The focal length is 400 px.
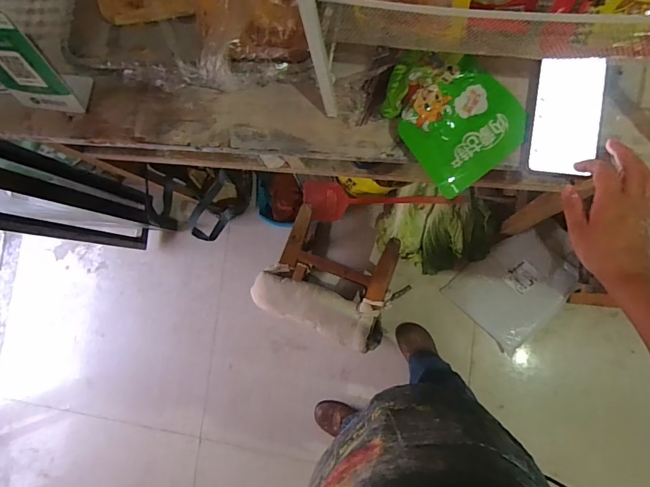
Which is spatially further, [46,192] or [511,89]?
[46,192]

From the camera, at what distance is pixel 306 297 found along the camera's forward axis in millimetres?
1037

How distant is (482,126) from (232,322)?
3.400 ft

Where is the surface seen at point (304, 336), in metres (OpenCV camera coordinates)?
(-0.064, 0.289, 1.250)

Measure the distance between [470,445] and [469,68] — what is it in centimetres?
45.3

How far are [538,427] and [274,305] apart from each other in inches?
33.24

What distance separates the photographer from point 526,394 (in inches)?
46.05

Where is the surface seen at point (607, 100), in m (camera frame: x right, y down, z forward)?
(0.339, -0.171, 0.479)

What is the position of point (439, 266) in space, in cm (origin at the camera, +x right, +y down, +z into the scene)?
(34.3, 7.0, 119.9)

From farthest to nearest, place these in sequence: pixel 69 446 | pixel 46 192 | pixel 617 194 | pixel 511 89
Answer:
pixel 69 446 > pixel 46 192 > pixel 511 89 > pixel 617 194

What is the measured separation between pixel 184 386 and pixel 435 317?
0.829 m

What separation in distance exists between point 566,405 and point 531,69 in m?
1.030

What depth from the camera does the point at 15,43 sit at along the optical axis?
1.795ft

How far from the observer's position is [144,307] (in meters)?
1.381

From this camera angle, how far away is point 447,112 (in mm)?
502

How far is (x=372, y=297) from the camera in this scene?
1.046 m

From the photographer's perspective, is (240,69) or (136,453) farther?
(136,453)

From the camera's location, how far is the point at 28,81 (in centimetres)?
60.5

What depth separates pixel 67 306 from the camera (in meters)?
1.463

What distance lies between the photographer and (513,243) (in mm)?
1172

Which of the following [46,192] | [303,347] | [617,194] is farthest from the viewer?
[303,347]

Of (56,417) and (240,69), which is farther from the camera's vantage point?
(56,417)

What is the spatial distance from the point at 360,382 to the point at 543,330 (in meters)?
0.551
